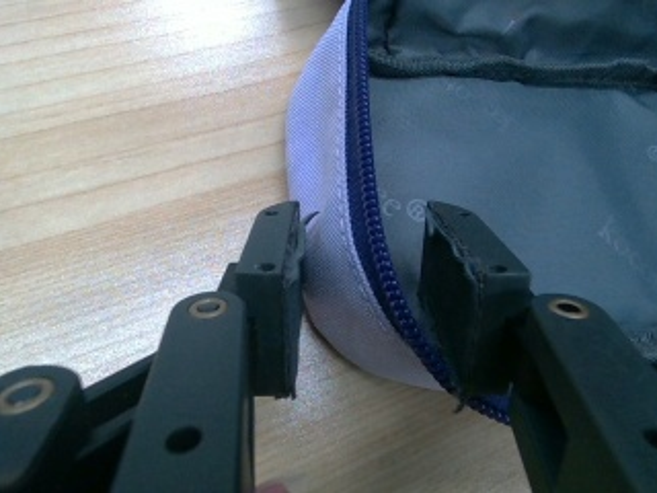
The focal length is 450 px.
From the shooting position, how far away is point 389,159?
11.7cm

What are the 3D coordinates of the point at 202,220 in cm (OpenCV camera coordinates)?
(-3.4, -0.7, 12.0)

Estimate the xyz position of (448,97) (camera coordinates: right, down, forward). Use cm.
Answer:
(3.6, -4.5, 13.3)

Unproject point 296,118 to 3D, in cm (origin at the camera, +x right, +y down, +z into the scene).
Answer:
(-0.8, -3.3, 11.3)

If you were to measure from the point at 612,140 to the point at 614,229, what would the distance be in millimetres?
37

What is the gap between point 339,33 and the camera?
0.315 feet

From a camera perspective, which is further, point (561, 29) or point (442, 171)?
point (561, 29)

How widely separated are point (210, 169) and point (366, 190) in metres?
0.061

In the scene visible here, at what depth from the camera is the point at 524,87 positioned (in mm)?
145

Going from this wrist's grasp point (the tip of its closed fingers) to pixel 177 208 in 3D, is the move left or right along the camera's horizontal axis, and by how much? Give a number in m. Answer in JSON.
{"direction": "left", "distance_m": 0.047}

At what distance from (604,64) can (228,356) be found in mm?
158

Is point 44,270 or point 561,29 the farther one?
point 561,29

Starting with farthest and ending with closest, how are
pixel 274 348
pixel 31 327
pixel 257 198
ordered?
pixel 257 198, pixel 31 327, pixel 274 348

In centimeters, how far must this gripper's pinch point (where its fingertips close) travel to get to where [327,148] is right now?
2.3

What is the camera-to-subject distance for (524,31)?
144 millimetres

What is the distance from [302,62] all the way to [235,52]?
0.072 feet

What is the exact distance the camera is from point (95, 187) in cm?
11.8

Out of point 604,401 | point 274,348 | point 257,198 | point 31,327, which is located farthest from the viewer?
point 257,198

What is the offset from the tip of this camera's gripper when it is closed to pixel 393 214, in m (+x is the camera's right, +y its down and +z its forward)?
(0.010, -0.003, 0.001)

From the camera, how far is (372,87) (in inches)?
5.06

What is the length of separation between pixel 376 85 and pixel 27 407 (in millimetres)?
112

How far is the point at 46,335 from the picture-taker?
4.06 inches

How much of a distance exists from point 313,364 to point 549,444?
6.0 cm

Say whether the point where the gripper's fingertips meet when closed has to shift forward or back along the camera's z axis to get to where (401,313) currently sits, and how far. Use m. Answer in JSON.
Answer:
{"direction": "back", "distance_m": 0.028}

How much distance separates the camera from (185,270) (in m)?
0.114

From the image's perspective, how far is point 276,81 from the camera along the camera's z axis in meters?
0.141
